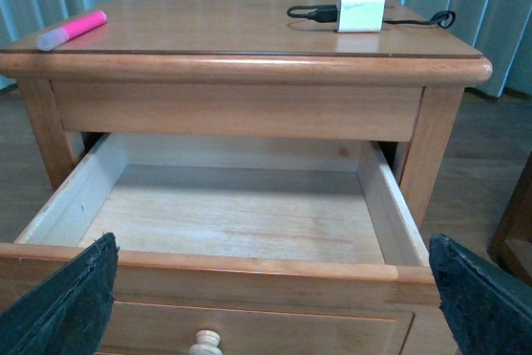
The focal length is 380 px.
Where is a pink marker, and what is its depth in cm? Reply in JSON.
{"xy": [49, 40], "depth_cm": 38.3}
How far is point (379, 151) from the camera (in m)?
0.437
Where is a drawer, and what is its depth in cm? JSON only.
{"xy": [276, 244], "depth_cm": 40.8}
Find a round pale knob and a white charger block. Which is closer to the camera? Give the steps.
Round pale knob: pixel (203, 353), depth ~ 27.1 cm
White charger block: pixel (361, 11), depth ~ 40.9 cm
Compare the depths: 27.1 < 40.9
Closer: round pale knob
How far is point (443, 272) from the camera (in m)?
0.093
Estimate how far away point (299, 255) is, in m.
0.394
